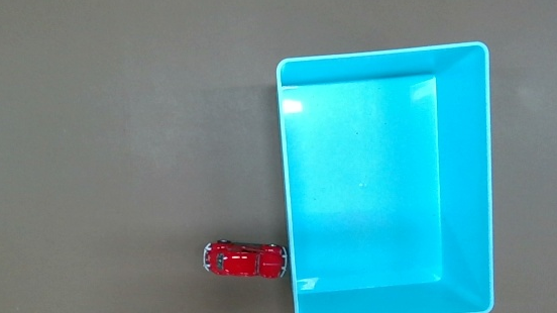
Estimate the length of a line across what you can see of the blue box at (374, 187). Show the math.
Real size ≈ 25.0 cm
Opposite edges: (286, 194), (490, 178)
Size in pixels = √((490 − 286)² + (194 − 178)²) = 205 px
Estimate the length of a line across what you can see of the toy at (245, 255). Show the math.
Real size ≈ 4.5 cm
Opposite edges: (244, 276), (246, 243)
Size in pixels = √((246 − 244)² + (276 − 243)²) = 33 px
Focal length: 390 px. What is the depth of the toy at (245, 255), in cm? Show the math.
Distance from the camera = focal length × real size ÷ size in pixels = 390 × 4.5 ÷ 33 = 53.2 cm
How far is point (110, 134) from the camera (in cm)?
54.1
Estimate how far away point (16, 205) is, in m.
0.551
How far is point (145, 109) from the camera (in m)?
0.538
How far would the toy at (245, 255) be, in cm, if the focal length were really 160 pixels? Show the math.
Distance from the camera = focal length × real size ÷ size in pixels = 160 × 4.5 ÷ 33 = 21.8 cm
